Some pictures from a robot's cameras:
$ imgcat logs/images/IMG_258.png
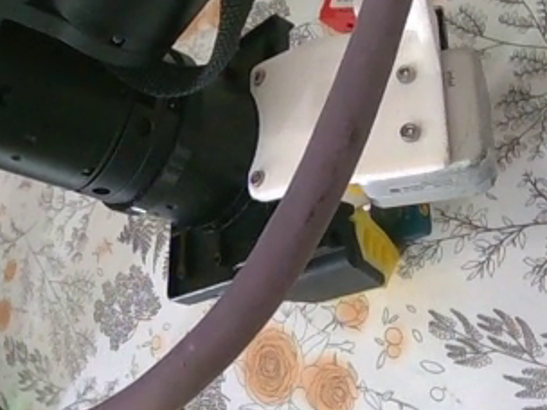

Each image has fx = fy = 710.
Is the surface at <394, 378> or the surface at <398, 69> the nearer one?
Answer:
surface at <398, 69>
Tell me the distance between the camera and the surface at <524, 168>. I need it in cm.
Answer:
29.4
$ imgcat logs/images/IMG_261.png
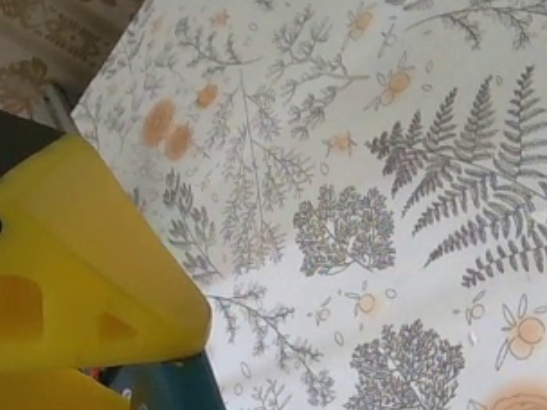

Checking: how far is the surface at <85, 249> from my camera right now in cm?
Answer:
9.0
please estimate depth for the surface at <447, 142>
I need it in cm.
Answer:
35.2
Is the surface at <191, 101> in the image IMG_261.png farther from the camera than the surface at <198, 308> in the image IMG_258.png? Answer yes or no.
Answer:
yes
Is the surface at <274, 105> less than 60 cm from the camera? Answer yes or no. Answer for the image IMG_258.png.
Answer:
yes
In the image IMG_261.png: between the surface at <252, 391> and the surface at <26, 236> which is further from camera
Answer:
surface at <252, 391>
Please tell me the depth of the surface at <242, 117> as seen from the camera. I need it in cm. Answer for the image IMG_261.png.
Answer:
47.3
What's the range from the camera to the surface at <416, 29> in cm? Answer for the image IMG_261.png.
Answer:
39.3
